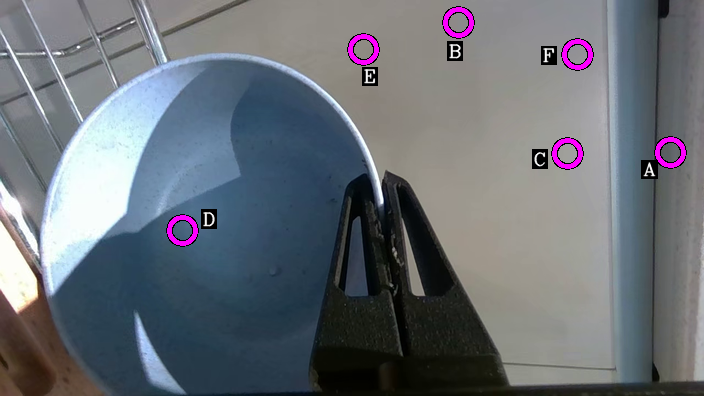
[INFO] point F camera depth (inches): 8
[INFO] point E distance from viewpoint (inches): 9
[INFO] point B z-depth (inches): 8
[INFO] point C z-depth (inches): 9
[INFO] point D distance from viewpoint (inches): 7
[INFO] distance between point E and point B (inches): 2
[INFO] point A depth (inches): 7
